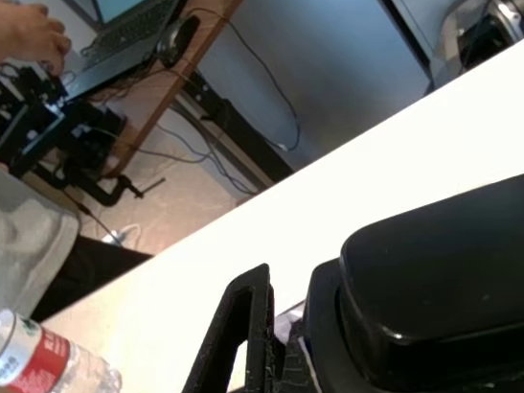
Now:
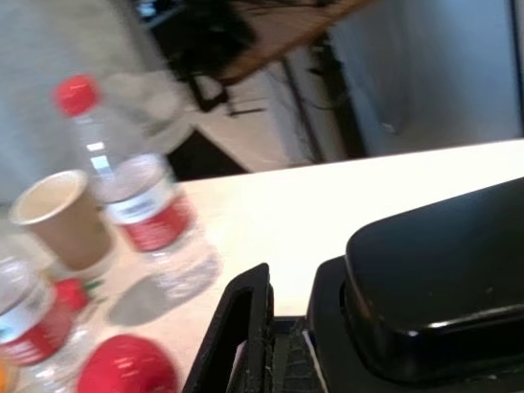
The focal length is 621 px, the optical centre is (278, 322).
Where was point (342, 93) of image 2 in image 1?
[243, 126]
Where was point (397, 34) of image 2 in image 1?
[273, 47]
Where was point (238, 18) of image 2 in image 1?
[104, 109]
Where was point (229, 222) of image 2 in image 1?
[121, 329]
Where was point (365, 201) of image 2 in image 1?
[225, 263]
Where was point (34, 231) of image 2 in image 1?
out of view
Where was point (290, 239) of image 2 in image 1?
[172, 327]
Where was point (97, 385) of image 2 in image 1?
out of view
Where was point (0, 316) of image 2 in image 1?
out of view
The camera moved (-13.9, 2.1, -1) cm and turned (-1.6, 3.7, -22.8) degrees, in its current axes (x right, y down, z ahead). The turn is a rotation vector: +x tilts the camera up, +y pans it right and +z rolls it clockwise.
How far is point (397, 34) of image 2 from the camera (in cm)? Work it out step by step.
In image 1: (273, 47)
Lens distortion: small
With the camera's turn undone = (273, 47) rotated by (1.6, -3.7, 22.8) degrees = (345, 39)
Parallax in x = 345 - 397 = -52 px
Pixels from centre = 345 - 278 = 67 px
Depth = (focal length × move right - pixels from centre × move ahead) / parallax = (621 × (-13.9) - 67 × (-1)) / (-52) = (-8631.9 - (-67)) / (-52) = -8564.9 / (-52) = 164.7 cm
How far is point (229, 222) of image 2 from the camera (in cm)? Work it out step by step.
In image 1: (121, 329)
Lens distortion: small
With the camera's turn undone = (121, 329) rotated by (1.6, -3.7, 22.8) degrees = (92, 241)
Parallax in x = 92 - 229 = -137 px
Pixels from centre = 92 - 278 = -186 px
Depth = (focal length × move right - pixels from centre × move ahead) / parallax = (621 × (-13.9) - (-186) × (-1)) / (-137) = (-8631.9 - 186) / (-137) = -8817.9 / (-137) = 64.4 cm
